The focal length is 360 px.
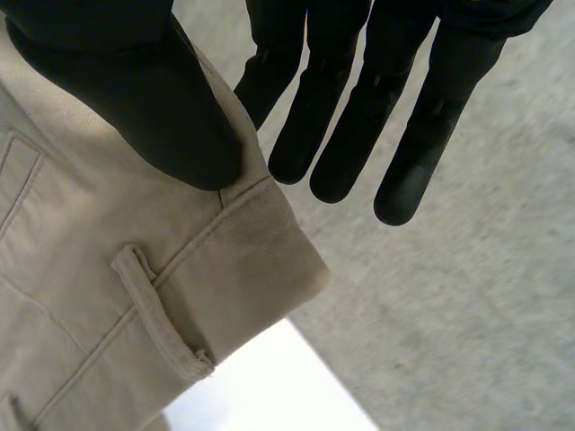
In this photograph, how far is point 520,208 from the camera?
56.8 centimetres

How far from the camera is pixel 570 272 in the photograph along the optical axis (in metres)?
0.54

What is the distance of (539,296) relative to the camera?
555 millimetres

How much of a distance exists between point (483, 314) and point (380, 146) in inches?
13.24

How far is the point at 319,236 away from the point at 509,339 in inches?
14.16

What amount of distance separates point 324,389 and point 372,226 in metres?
0.30

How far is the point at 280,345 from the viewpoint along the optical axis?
61.9 centimetres

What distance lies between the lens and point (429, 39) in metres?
0.62

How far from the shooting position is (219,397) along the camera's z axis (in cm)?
46.4

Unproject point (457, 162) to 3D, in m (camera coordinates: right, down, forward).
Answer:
(0.297, -0.085, 0.602)

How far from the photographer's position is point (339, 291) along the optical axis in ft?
2.21

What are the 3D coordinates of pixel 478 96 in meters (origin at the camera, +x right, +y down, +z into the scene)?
(0.328, -0.196, 0.593)

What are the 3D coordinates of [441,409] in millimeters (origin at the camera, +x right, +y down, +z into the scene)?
(271, 341, 605)

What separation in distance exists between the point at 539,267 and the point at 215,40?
0.77 m

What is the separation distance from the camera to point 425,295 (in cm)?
61.8

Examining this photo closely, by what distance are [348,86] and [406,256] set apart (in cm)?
33.8

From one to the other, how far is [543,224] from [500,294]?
0.425 ft

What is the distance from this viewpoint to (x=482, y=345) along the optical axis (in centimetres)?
58.4
